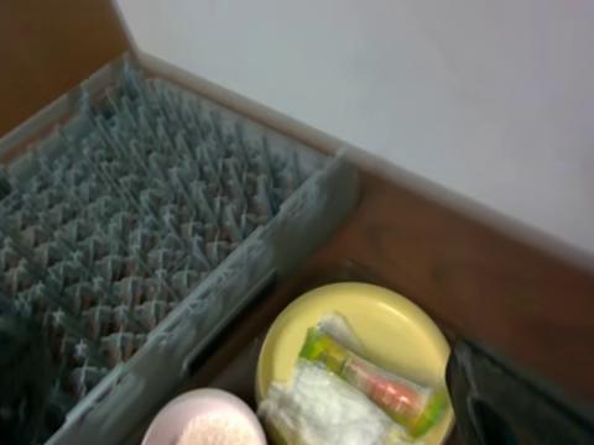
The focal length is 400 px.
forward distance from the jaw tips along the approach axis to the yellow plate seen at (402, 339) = 25.2 cm
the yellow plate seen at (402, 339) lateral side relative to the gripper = Right
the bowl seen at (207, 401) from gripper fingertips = 32.4 cm
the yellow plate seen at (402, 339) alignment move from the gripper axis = 16.1 cm right, then 21.0 cm down
